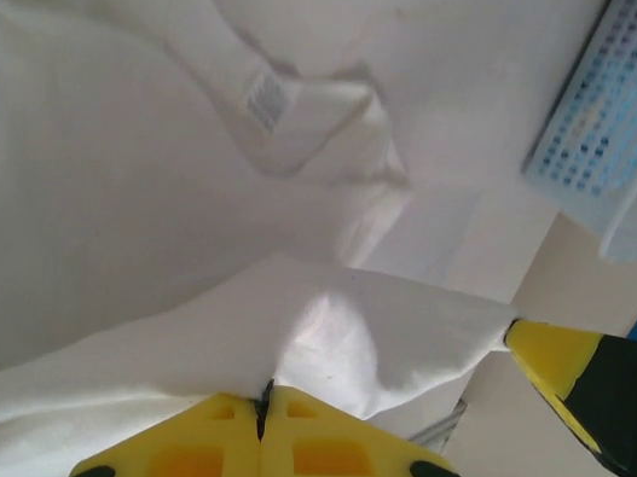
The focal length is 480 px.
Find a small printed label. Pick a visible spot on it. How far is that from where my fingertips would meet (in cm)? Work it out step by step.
Where the fingertips would meet: at (263, 412), depth ≈ 9.4 cm
Small printed label: at (267, 98), depth ≈ 25.0 cm
Ahead = object depth - fingertip depth = 25.0 - 9.4 = 15.6 cm
Right of the fingertips ≈ 0.5 cm
Down from the fingertips ≈ -10.7 cm
Straight-line distance = √(ahead² + right² + down²) = √(15.6² + 0.5² + (-10.7)²) = 18.9 cm
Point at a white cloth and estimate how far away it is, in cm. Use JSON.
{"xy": [135, 158], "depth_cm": 21.9}
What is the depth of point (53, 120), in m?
0.19
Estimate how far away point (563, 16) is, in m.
0.40
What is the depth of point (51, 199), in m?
0.20
